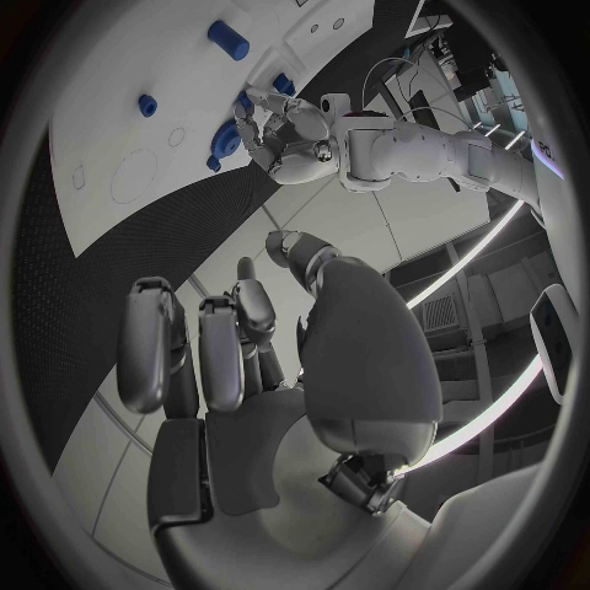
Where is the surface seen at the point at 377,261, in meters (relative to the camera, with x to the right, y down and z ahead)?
(0.835, -0.247, 1.422)

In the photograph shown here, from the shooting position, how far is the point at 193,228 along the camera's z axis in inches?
16.21

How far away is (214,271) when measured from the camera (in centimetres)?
123.3

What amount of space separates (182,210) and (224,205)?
0.227m

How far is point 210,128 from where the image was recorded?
0.169 m

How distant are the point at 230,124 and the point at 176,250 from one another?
338 mm

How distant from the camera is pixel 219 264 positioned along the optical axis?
1.238 metres

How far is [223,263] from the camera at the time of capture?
1.247 meters

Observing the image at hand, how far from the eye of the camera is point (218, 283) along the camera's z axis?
126.8 centimetres

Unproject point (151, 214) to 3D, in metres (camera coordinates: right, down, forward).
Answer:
(-0.231, -0.106, 0.203)

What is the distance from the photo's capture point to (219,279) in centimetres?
126.6

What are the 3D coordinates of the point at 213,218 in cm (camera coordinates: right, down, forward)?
(-26.1, -20.4, 49.6)

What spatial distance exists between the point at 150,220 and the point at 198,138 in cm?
14.1

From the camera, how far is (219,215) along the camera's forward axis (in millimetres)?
530

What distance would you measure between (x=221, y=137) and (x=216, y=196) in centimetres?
22.3

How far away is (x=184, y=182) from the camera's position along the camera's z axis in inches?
8.53
